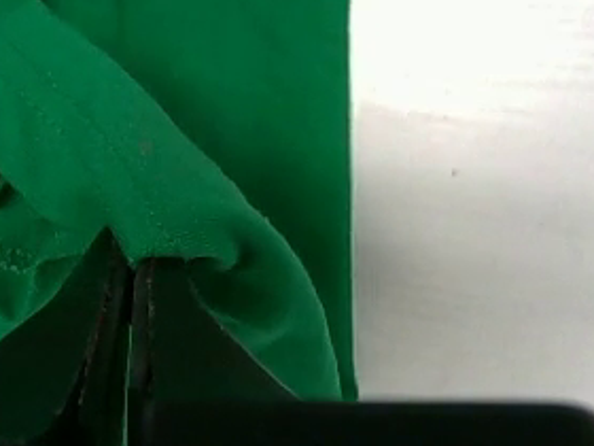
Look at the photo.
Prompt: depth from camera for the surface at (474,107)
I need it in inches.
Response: Approx. 10.4 in

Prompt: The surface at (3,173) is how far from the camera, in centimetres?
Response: Approx. 15.2 cm

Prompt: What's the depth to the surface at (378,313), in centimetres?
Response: Approx. 27.6 cm

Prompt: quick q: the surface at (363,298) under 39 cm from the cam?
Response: Yes

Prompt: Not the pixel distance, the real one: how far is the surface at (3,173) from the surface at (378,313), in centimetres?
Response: Approx. 15.3 cm

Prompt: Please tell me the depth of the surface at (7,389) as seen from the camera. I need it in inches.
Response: Approx. 3.0 in

